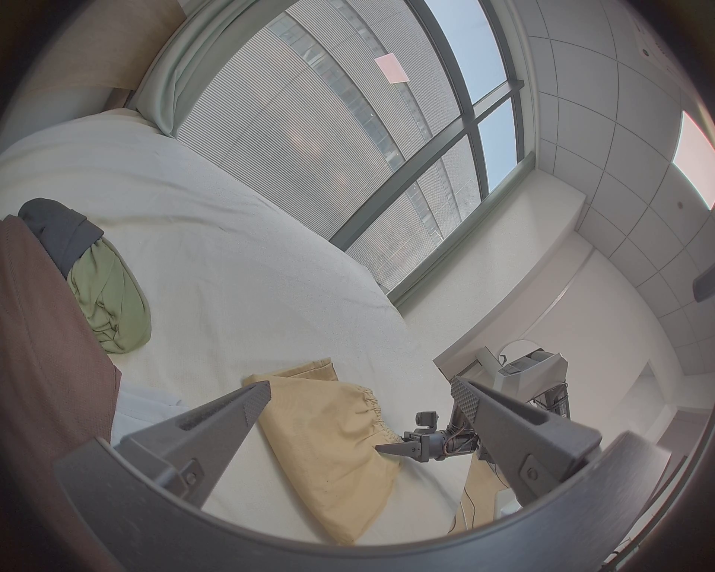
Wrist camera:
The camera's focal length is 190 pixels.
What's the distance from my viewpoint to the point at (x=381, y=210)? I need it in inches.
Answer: 56.1 inches or so.
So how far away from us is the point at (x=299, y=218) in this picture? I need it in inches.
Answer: I'd say 50.5 inches.
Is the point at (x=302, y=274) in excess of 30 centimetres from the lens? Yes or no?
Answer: Yes.
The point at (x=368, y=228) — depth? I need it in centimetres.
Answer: The camera is 153.4 centimetres from the point at (x=368, y=228).
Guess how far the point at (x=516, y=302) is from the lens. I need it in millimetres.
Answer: About 2110 millimetres.
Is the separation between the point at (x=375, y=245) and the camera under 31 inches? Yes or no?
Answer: No.
